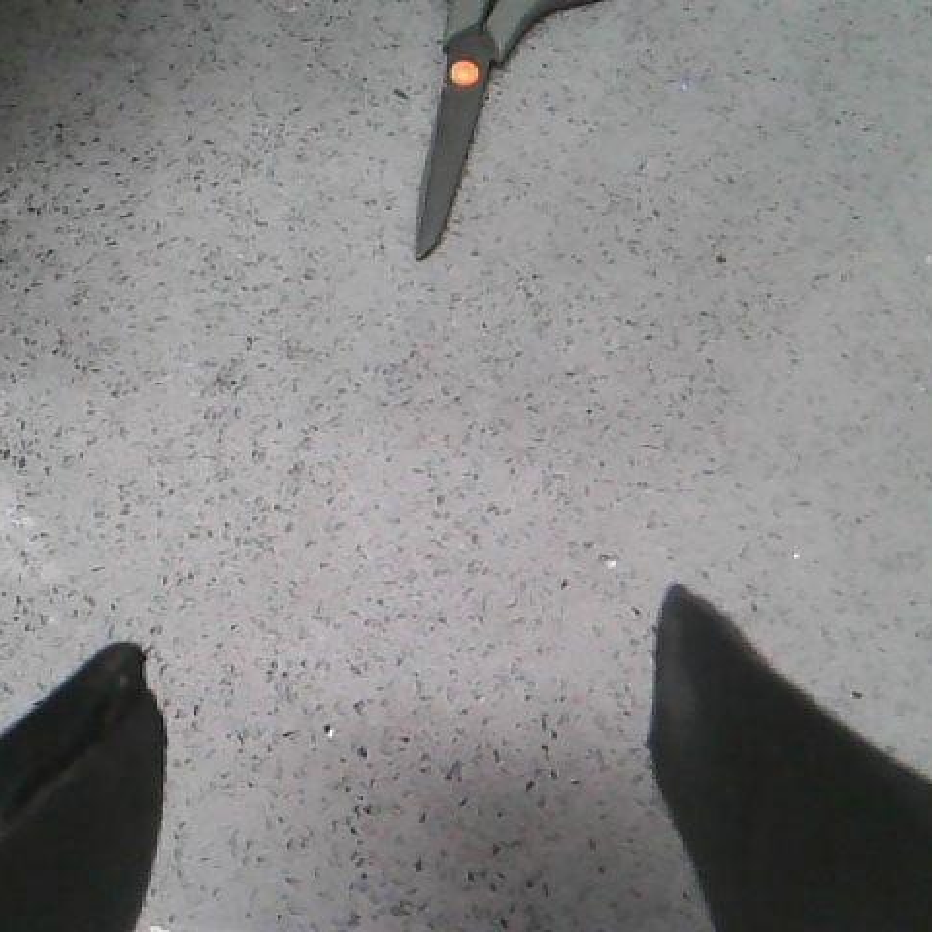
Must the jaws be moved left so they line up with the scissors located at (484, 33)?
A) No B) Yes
A
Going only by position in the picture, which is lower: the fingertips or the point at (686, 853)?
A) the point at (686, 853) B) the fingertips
A
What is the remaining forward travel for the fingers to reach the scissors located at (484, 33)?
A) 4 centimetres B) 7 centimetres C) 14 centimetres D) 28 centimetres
D
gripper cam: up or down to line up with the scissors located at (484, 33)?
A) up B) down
A
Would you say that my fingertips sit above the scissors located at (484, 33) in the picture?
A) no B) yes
A
